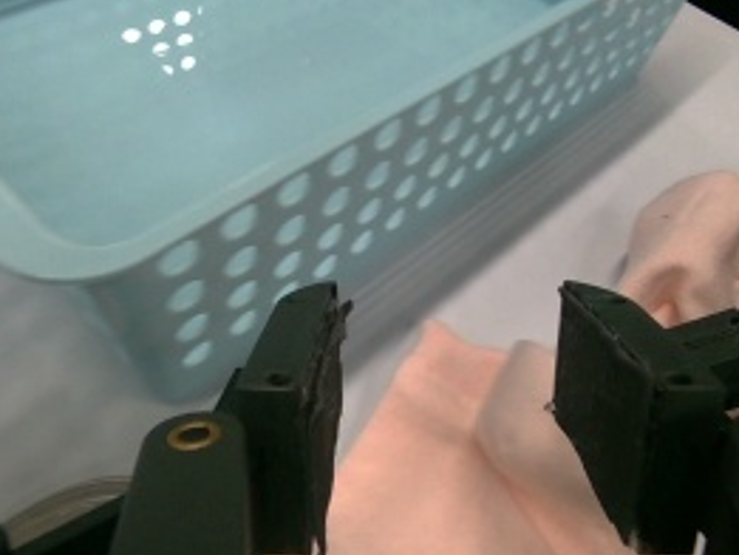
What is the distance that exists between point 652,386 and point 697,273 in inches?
5.55

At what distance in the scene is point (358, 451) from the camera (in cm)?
17.6

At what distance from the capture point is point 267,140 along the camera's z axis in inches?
9.35

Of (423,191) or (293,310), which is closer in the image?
(293,310)

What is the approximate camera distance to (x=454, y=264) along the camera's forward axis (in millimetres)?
218

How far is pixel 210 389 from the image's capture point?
0.18 m

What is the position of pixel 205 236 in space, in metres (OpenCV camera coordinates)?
(-0.033, -0.008, 0.124)

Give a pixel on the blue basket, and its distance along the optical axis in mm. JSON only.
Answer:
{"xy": [253, 242], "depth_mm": 140}

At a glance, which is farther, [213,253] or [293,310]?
[213,253]

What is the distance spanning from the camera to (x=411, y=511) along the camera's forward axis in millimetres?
168

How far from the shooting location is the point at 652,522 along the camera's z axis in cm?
7.3

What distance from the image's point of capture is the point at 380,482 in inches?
6.74

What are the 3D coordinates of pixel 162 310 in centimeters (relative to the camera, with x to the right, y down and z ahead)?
(-4.4, 0.7, 13.3)

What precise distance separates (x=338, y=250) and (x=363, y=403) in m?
0.05

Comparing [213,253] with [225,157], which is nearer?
[213,253]

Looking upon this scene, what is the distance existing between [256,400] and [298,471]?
0.40 inches

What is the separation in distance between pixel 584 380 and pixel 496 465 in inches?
3.58

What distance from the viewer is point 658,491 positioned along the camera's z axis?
0.07m
